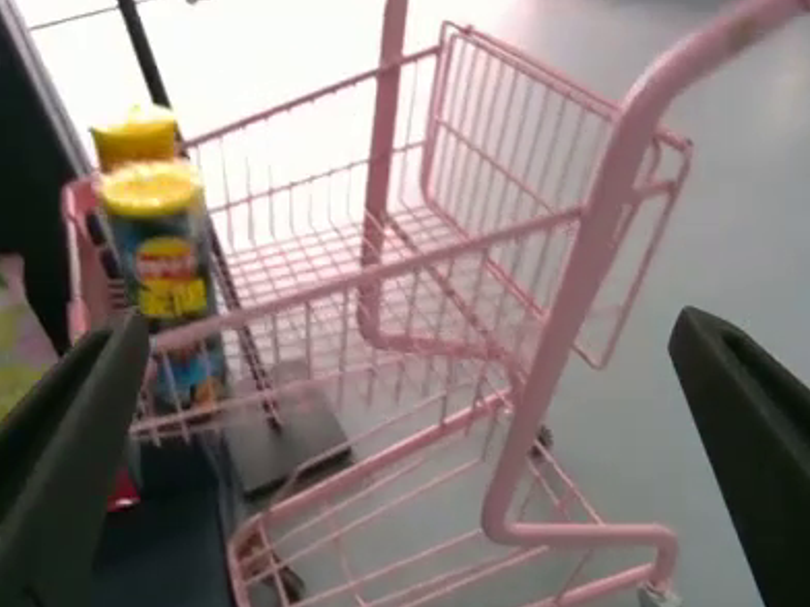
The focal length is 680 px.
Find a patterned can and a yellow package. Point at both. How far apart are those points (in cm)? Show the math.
Patterned can: at (166, 263), depth ≈ 46.6 cm
Yellow package: at (133, 141), depth ≈ 53.2 cm
Gap in the image plane ≈ 11.4 cm
Depth gap = 53.2 - 46.6 = 6.6 cm
Distance = sqrt(gap in the image plane^2 + depth gap^2) = sqrt(11.4^2 + 6.6^2) = 13.2 cm
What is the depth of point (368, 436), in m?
1.29
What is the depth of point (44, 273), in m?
0.84
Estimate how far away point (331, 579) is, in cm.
108.0
